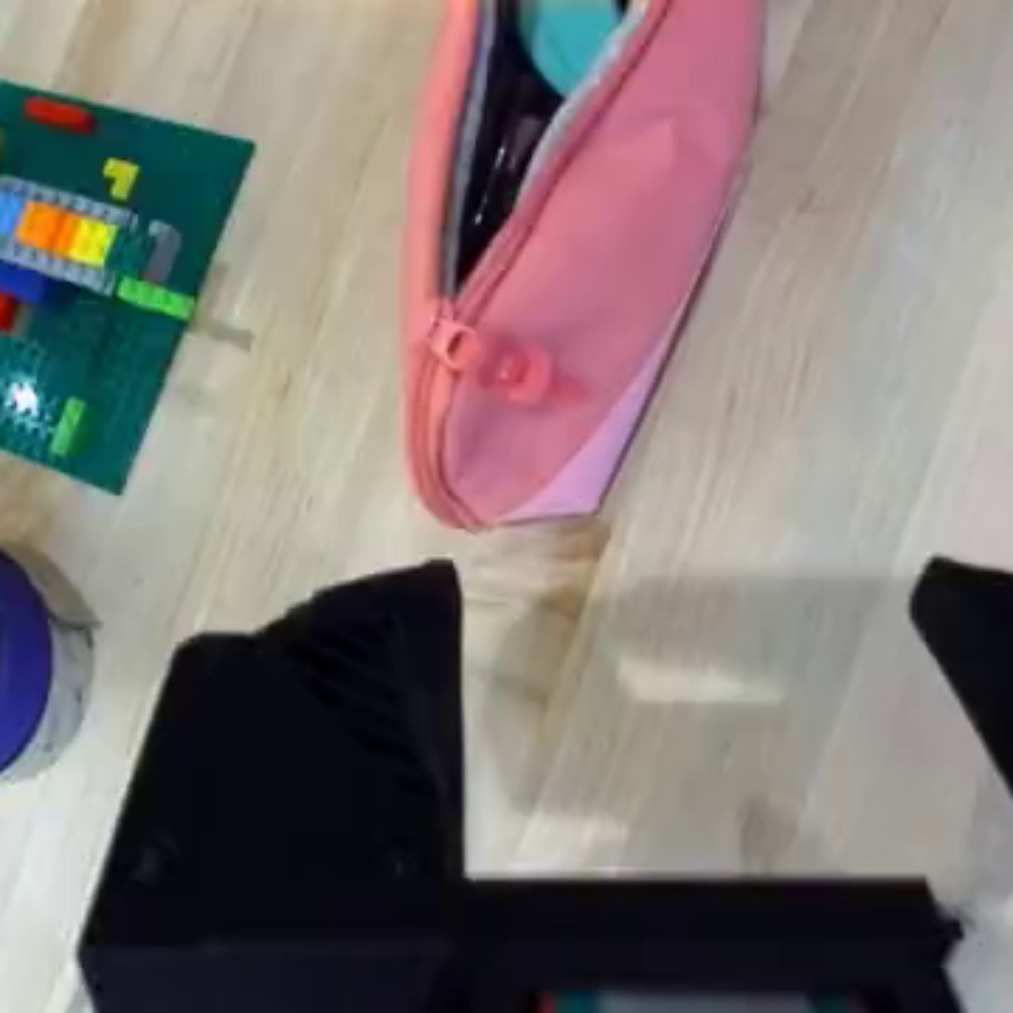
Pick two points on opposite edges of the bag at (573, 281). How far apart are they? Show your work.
Actual size ≈ 14.2 cm
Edges: (555, 515), (590, 69)
Size in the image = √((590 - 555)² + (515 - 69)²) = 447 px
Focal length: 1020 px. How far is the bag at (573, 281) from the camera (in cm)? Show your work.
Distance from the camera = focal length × actual size / size in the image = 1020 × 14.2 / 447 = 32.4 cm
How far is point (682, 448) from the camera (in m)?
0.367
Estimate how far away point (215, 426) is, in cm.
42.5
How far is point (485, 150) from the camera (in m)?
0.367
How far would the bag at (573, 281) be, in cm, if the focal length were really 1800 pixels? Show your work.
Distance from the camera = focal length × actual size / size in the image = 1800 × 14.2 / 447 = 57.2 cm
